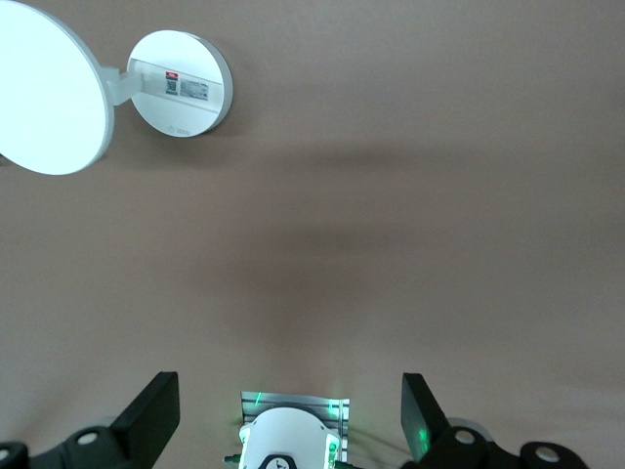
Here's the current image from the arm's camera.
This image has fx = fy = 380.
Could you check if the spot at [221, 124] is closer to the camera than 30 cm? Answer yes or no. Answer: No.
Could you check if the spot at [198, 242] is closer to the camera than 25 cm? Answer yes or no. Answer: No.
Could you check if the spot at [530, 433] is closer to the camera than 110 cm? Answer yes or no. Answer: Yes.
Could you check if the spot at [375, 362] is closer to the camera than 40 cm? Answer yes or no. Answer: No.
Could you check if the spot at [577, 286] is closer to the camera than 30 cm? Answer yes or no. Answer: No.
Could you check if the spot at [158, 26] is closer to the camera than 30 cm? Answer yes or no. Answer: No.
